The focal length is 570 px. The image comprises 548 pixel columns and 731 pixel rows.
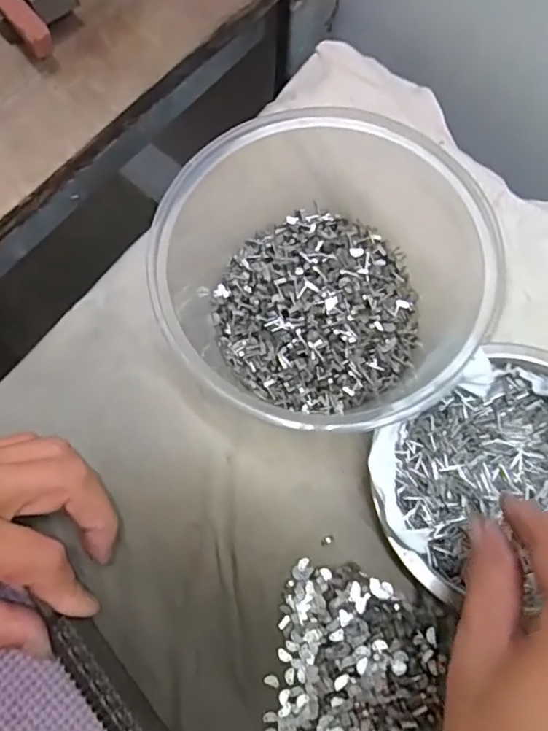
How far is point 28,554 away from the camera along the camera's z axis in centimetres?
22.1

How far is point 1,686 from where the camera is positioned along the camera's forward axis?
251mm

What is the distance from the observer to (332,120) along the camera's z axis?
0.249m

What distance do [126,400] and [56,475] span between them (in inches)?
2.53

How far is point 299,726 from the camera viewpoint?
0.794ft

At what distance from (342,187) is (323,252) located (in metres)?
0.035

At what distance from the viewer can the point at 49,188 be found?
0.295m

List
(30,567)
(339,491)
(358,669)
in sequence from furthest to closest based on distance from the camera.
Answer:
(339,491) > (358,669) > (30,567)

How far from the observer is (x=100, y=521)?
9.48 inches

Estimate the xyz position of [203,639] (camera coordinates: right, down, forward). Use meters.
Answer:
(-0.031, 0.120, 0.250)

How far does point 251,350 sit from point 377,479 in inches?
3.52

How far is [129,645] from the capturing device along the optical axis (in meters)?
0.257

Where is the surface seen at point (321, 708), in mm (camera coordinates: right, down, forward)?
(20, 146, 243)

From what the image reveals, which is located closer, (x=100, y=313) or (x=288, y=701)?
(x=288, y=701)

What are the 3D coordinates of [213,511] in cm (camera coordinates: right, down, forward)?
(-2.8, 6.8, 26.6)

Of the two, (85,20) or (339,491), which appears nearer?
(339,491)

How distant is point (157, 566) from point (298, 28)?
1.093ft

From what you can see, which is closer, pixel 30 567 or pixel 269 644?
pixel 30 567

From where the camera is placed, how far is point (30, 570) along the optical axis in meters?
0.221

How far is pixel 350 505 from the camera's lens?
27.0 centimetres

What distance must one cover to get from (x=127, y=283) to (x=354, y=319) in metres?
0.123

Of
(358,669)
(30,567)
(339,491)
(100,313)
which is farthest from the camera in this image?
(100,313)

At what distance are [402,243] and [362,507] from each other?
13.2 centimetres
